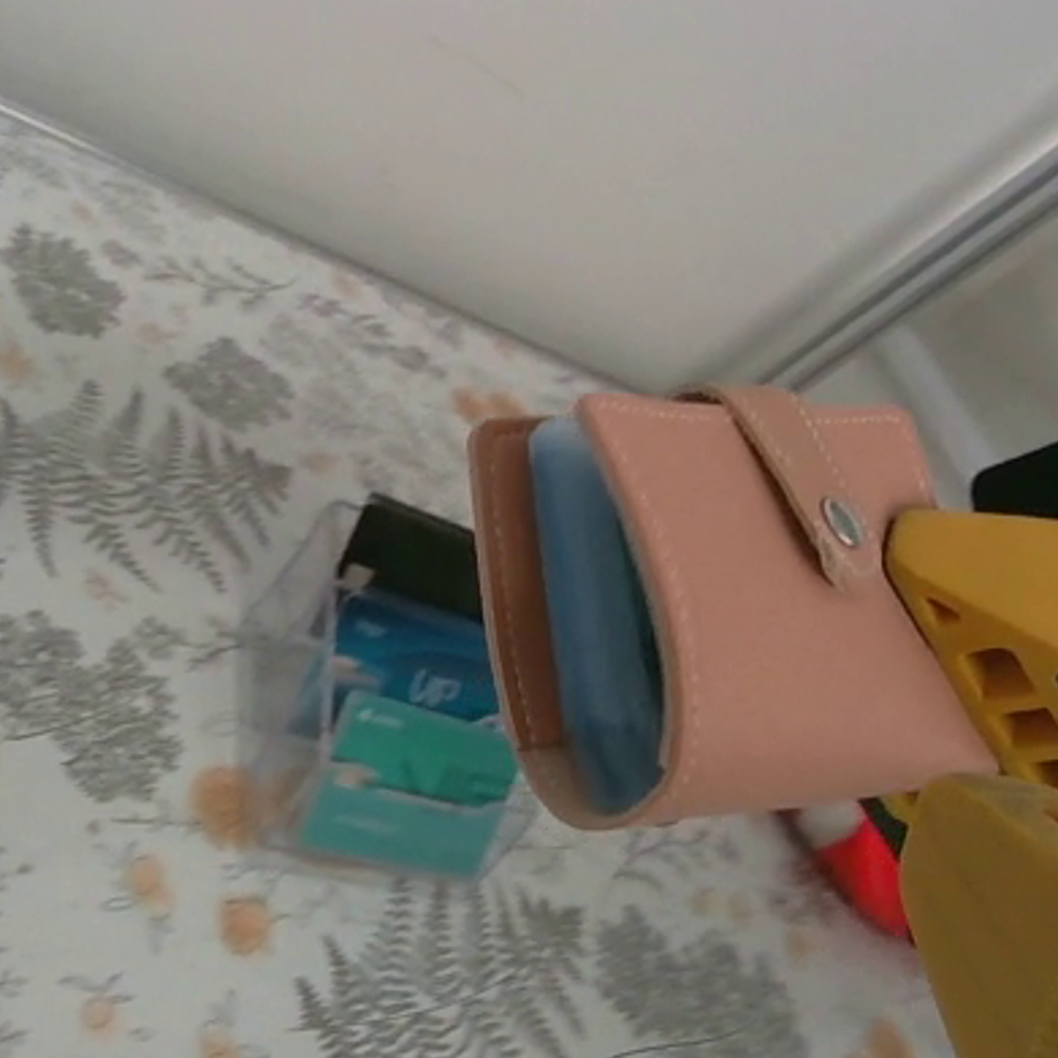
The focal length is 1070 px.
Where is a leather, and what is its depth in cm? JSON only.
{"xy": [804, 682], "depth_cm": 16.6}
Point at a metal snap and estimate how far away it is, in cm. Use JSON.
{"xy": [845, 524], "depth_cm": 18.8}
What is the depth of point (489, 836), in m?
0.410
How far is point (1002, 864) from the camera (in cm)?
7.9
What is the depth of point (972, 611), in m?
0.194
